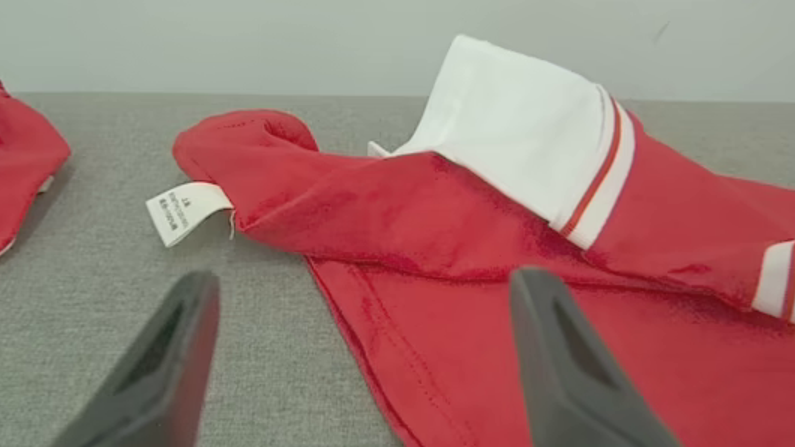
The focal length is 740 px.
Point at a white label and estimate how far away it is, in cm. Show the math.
Pixel: (185, 204)
Edge pixels: (155, 225), (221, 190)
Apparent span = √((221 − 155)² + (225 − 190)²) = 75 px
Physical span ≈ 2.9 cm
Depth = focal length × physical span ÷ apparent span = 740 × 2.9 ÷ 75 = 28.6 cm
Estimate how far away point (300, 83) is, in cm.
60.5
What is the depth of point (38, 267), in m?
0.29
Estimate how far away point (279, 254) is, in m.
0.29
